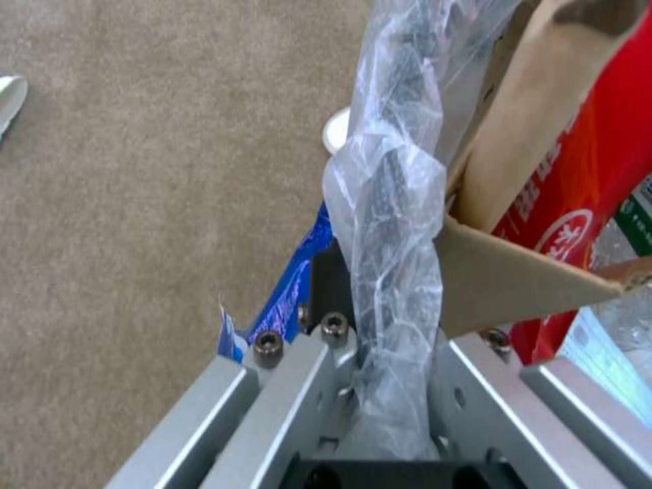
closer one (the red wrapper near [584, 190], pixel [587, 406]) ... Pixel [587, 406].
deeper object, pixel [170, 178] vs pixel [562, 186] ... Pixel [170, 178].
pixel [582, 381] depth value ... 76 millimeters.
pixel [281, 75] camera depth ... 543 millimeters.
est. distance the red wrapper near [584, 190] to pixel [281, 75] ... 494 millimeters.
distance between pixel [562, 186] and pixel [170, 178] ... 453 millimeters.
